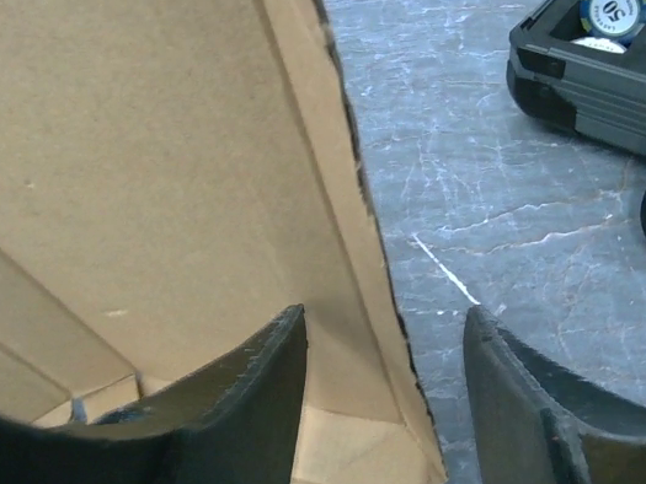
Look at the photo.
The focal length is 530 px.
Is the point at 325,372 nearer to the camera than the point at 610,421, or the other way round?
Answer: Pretty sure it's the point at 610,421.
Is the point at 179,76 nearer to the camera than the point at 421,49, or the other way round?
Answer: Pretty sure it's the point at 179,76.
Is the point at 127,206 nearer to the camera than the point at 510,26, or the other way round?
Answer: Pretty sure it's the point at 127,206.
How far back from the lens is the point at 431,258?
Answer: That's 26.8 centimeters.
